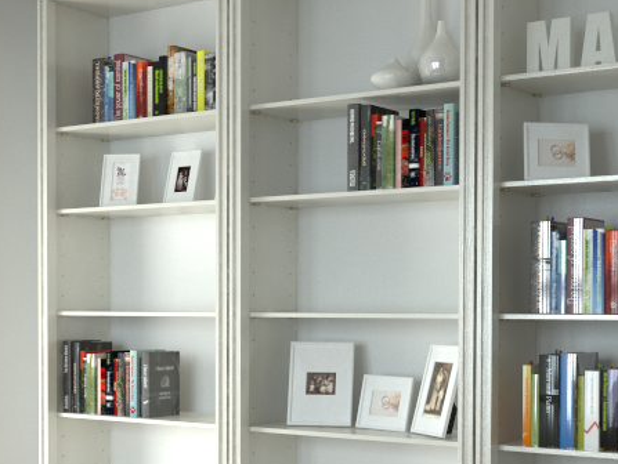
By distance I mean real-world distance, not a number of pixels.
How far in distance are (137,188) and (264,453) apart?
3.99 feet

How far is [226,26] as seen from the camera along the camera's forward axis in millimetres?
4409

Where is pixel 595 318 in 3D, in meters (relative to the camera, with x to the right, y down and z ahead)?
(0.84, 0.26, 3.62)

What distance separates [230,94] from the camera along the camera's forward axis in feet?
14.4

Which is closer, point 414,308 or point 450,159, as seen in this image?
point 450,159

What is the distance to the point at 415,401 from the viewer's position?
4.33 m

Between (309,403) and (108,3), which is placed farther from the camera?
(108,3)

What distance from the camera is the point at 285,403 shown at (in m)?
4.55

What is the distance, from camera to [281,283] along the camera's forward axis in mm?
4557

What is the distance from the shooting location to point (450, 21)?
433cm

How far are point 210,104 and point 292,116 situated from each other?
0.33 meters

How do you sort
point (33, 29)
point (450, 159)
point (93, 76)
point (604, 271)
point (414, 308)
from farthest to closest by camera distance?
point (33, 29)
point (93, 76)
point (414, 308)
point (450, 159)
point (604, 271)

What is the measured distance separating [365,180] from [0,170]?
74.3 inches

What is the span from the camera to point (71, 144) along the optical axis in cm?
504

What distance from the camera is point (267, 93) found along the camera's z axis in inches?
178

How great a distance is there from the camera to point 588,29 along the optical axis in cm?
381

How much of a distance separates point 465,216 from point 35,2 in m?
2.52

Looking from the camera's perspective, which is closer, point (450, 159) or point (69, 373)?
point (450, 159)

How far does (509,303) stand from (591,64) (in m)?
0.78

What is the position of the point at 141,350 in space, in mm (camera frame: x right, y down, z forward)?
(-656, 463, 4777)

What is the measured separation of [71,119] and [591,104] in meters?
2.14

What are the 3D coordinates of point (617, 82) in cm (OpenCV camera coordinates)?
(95, -46, 386)

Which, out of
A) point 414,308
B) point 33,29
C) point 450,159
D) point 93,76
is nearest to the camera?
point 450,159
